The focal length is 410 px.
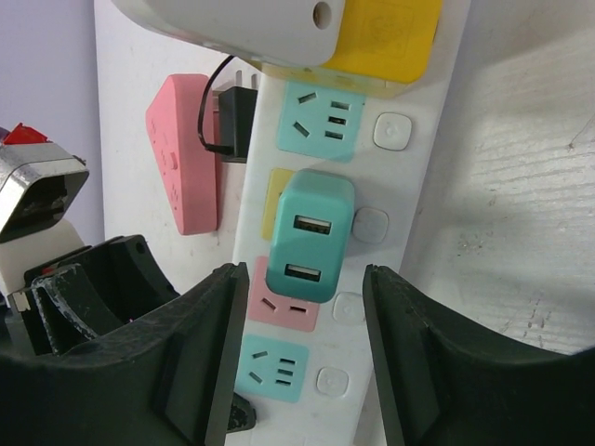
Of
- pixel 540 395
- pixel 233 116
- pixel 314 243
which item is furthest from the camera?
pixel 233 116

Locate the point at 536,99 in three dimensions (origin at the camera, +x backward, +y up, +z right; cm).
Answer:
(-15.4, 4.9, 9.4)

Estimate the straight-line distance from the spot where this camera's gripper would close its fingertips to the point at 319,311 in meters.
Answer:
0.040

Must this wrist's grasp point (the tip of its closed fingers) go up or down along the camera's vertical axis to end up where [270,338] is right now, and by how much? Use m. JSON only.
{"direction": "down", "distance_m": 0.036}

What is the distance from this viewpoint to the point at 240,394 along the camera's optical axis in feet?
0.655

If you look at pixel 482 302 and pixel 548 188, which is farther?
pixel 482 302

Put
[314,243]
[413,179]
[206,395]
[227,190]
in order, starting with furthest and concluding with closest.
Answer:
[227,190] > [413,179] > [314,243] > [206,395]

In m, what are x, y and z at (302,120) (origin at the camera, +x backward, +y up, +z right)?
(-0.163, 0.042, 0.002)

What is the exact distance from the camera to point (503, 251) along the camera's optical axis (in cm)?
16.6

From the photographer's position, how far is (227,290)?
122 millimetres

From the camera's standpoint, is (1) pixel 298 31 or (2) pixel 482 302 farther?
(2) pixel 482 302

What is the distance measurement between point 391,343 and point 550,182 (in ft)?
0.322

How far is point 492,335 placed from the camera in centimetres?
8.0

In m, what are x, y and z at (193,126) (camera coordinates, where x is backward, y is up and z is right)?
(-0.324, 0.077, -0.082)

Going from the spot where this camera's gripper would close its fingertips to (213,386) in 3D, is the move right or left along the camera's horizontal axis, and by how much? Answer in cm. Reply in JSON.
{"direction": "left", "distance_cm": 2.4}

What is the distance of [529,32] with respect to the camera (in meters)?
0.156

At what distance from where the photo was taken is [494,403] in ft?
0.167

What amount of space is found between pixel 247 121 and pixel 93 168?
547mm

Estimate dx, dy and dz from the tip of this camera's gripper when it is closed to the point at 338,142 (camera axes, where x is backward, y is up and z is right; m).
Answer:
(-0.014, 0.051, 0.014)

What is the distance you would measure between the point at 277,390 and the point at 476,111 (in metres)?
0.160

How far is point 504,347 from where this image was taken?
70mm

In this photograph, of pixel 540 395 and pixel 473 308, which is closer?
pixel 540 395

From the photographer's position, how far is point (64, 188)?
0.692ft

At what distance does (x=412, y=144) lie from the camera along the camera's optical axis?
0.162 metres

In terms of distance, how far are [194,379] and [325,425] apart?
0.138 meters

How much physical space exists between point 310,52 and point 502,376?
0.098 meters

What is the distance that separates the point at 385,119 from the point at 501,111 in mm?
51
